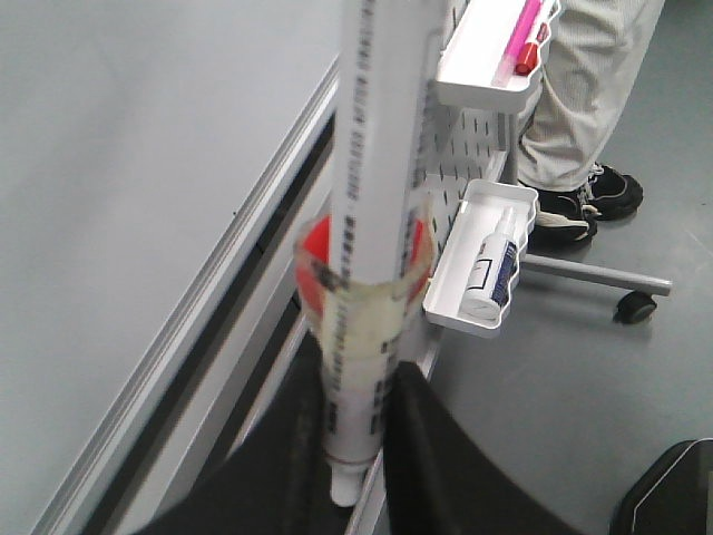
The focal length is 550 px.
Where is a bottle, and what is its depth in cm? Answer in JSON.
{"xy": [486, 295], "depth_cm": 57.9}
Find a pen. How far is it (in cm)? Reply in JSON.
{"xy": [528, 58], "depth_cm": 50.4}
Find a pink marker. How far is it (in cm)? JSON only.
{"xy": [498, 80], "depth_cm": 49.9}
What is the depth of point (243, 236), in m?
0.265
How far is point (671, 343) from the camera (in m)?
1.007
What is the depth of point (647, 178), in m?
1.244
